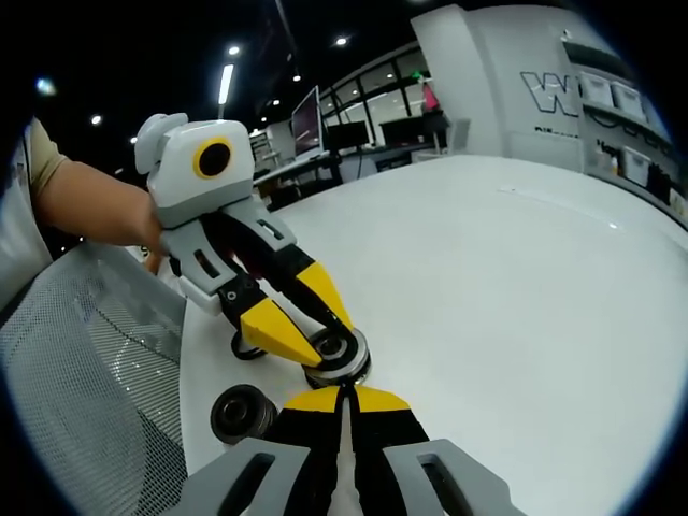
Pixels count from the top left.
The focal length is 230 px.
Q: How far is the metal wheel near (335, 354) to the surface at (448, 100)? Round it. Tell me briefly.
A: Roughly 247cm in a straight line.
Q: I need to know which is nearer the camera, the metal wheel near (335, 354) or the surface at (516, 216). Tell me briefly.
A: Going with the metal wheel near (335, 354).
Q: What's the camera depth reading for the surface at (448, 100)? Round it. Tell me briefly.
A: Roughly 158cm.
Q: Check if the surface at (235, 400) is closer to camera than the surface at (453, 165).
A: yes
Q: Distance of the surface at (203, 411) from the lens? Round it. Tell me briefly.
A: Roughly 12cm.
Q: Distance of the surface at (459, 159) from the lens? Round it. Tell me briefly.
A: 74cm, roughly.
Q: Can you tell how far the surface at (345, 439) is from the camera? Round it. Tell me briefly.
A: The depth is 10cm.
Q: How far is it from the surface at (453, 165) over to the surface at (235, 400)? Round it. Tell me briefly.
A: The distance is about 81cm.
